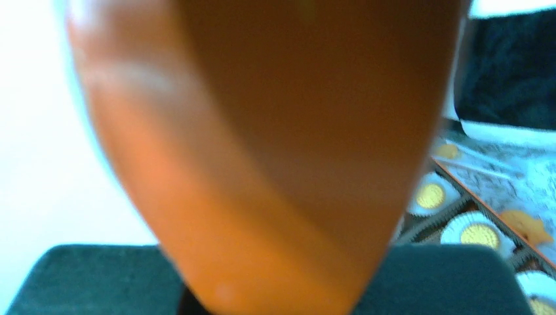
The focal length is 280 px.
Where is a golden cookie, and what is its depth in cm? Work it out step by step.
Location: (431, 195)
Opposite edges: (430, 184), (430, 209)
Size in pixels = 209 − 184 = 25 px
Actual size ≈ 4.9 cm
Depth = focal length × actual size ÷ size in pixels = 280 × 4.9 ÷ 25 = 54.9 cm
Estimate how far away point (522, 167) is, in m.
0.46
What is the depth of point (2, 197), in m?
0.61
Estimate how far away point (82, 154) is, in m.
0.70
